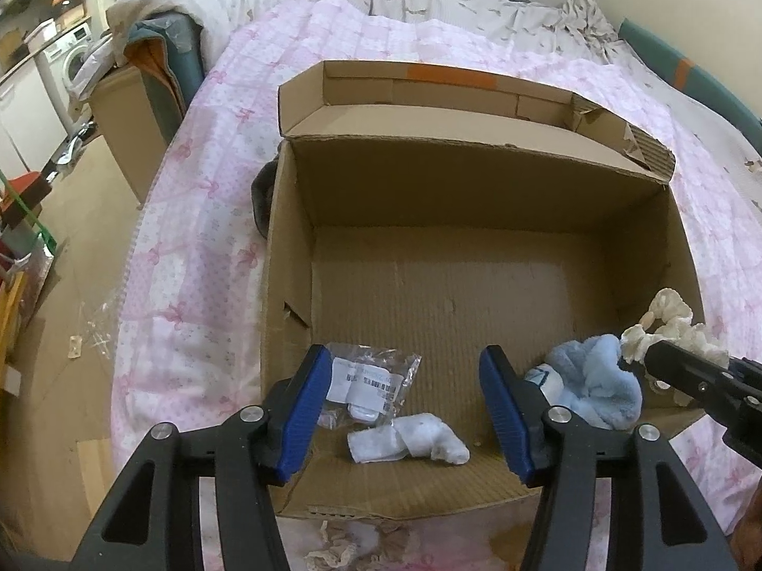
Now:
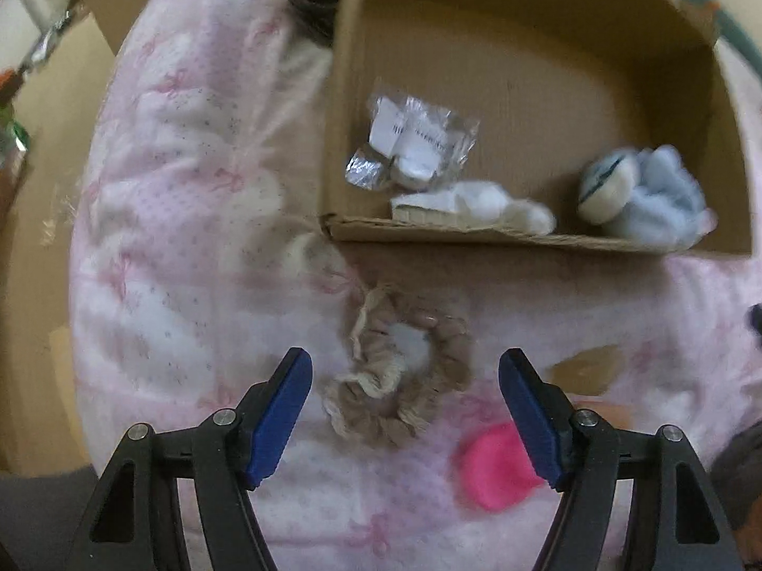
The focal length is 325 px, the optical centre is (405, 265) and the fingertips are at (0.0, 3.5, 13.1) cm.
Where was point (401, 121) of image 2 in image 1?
[353, 370]
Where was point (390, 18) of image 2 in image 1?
[338, 260]
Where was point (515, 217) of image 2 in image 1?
[437, 452]
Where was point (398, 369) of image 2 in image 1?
[350, 552]
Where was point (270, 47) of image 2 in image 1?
[250, 280]
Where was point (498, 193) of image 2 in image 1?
[431, 424]
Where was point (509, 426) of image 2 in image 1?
out of view
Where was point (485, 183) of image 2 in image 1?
[420, 417]
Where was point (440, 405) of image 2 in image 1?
[388, 570]
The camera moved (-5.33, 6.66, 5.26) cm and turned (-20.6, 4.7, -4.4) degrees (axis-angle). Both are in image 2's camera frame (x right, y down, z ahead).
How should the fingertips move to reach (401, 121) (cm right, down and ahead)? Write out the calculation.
Match in image 1: (353, 370)
Lens distortion: too large to triangulate
Depth by eye ≈ 15.6 cm
Right of the camera ≈ -0.2 cm
Down from the camera ≈ -7.4 cm
From the fingertips = (right, down, depth) - fingertips = (-0.2, -7.4, 15.6) - (0.0, 3.5, 13.1) = (-0.2, -10.9, 2.5) cm
Between the fingers? no
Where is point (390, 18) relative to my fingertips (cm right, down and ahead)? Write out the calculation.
Match in image 1: (338, 260)
Lens distortion: too large to triangulate
Depth by eye ≈ 16.5 cm
Right of the camera ≈ -1.0 cm
Down from the camera ≈ -16.0 cm
From the fingertips = (right, down, depth) - fingertips = (-1.0, -16.0, 16.5) - (0.0, 3.5, 13.1) = (-1.0, -19.5, 3.4) cm
Between the fingers? no
